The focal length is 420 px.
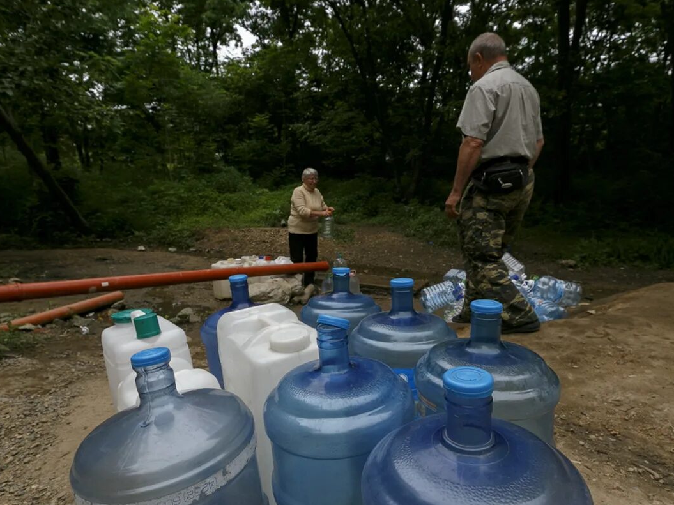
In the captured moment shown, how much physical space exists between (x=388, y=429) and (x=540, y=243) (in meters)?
9.88

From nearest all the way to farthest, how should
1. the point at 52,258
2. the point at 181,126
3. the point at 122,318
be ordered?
the point at 122,318 → the point at 52,258 → the point at 181,126

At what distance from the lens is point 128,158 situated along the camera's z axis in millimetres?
17644

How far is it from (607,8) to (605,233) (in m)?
6.61

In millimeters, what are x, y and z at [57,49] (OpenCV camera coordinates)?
(-5439, -3940, 8487)

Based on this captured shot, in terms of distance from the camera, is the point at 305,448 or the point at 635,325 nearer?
the point at 305,448

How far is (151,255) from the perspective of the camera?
10169 mm

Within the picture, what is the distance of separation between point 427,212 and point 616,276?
5.35 meters

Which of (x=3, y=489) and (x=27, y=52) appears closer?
(x=3, y=489)

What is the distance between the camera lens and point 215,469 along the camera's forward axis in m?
1.11

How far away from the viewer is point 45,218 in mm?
11889

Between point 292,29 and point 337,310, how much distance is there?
67.1 ft

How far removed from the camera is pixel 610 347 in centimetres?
316

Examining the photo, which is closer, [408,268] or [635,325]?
[635,325]

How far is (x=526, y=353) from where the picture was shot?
4.56ft

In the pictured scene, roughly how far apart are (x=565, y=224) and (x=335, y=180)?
10.1 meters

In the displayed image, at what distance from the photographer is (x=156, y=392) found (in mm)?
1164

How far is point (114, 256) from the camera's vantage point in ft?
32.4

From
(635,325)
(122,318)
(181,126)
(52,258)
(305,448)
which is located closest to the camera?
(305,448)

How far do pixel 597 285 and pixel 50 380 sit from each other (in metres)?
7.68

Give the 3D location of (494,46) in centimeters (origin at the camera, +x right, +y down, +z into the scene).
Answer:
(131, -170, 358)

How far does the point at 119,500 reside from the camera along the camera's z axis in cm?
99

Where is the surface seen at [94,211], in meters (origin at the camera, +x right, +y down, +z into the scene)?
(-7.53, -1.26, 13.26)
